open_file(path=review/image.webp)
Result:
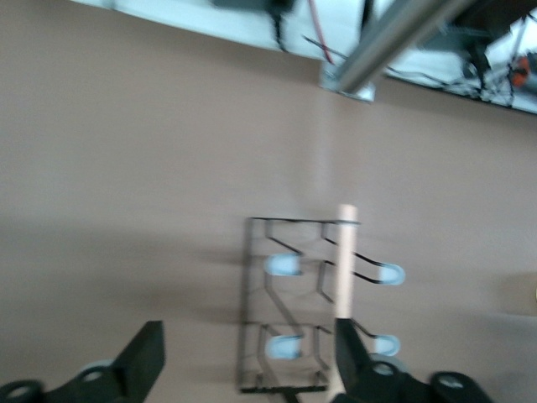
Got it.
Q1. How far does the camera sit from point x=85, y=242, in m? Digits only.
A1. 0.401

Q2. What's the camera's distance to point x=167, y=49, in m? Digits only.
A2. 0.429

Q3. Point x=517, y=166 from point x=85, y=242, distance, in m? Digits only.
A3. 0.647

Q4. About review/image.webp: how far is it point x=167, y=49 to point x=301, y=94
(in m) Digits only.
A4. 0.190

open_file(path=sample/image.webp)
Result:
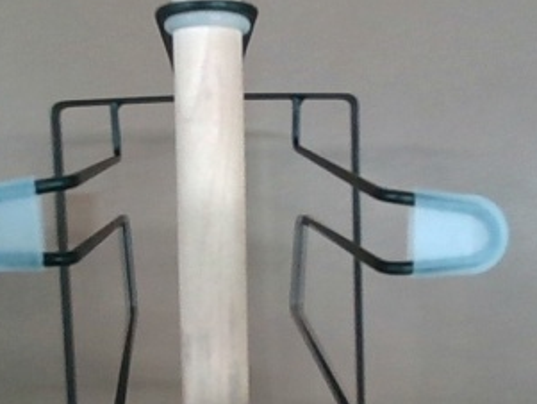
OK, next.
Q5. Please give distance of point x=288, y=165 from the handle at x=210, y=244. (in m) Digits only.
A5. 0.271

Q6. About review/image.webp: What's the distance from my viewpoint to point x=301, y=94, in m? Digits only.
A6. 0.459

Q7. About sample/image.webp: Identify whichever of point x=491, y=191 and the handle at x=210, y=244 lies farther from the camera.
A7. point x=491, y=191

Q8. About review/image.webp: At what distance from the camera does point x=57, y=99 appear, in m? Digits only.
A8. 0.403

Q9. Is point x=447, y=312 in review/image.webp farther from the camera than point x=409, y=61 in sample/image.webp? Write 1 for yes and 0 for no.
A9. 1

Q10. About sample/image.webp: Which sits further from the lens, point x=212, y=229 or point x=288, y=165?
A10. point x=288, y=165

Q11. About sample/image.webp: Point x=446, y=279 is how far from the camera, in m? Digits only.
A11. 0.415

